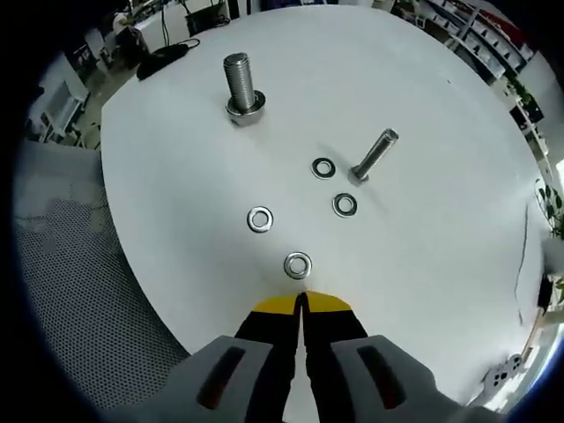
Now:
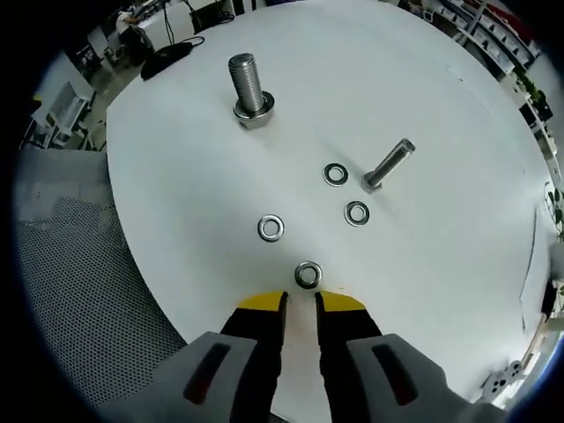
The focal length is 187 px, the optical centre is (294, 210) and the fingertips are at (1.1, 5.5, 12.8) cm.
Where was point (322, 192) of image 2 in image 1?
[310, 185]
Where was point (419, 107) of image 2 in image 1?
[405, 105]
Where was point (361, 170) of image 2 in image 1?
[348, 164]
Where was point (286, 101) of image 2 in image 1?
[277, 100]
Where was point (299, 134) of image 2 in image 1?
[288, 131]
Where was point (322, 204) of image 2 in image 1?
[310, 198]
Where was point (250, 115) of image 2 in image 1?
[242, 113]
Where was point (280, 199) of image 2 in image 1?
[269, 194]
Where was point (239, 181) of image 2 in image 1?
[229, 175]
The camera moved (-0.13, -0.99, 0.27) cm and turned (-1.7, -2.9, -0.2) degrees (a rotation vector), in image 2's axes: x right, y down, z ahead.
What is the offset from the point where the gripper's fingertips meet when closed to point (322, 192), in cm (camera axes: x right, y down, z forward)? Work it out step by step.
In image 1: (310, 185)
Lens distortion: small
With the camera's turn undone = (310, 185) rotated by (1.7, 2.9, 0.2) degrees = (320, 179)
Shift in y = 179 - 192 = -13 px
Pixels from centre = 179 - 210 = -31 px
Depth = (focal length · move down - pixels from centre · move ahead) / shift = (187 · (-0.99) - (-31) · 0.27) / (-13) = (-185.13 - (-8.37)) / (-13) = -176.76 / (-13) = 13.6 cm
Right of the camera = (x - centre x) · depth / focal length = (322 - 294) · 13.6 / 187 = 2.0 cm
Down from the camera = (y - centre y) · depth / focal length = (192 - 210) · 13.6 / 187 = -1.3 cm
From the fingertips = (right, down, depth) - fingertips = (2.0, -1.3, 13.6) - (1.1, 5.5, 12.8) = (0.9, -6.8, 0.8) cm
Would closing now pinch that exact spot? no
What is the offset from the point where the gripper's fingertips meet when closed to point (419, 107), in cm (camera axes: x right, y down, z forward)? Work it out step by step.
In image 1: (405, 105)
Lens distortion: too large to triangulate
Depth by eye ≈ 15.7 cm
Right of the camera ≈ 14.6 cm
Down from the camera ≈ -12.1 cm
From the fingertips = (right, down, depth) - fingertips = (14.6, -12.1, 15.7) - (1.1, 5.5, 12.8) = (13.5, -17.6, 2.9) cm
Would closing now pinch that exact spot? no
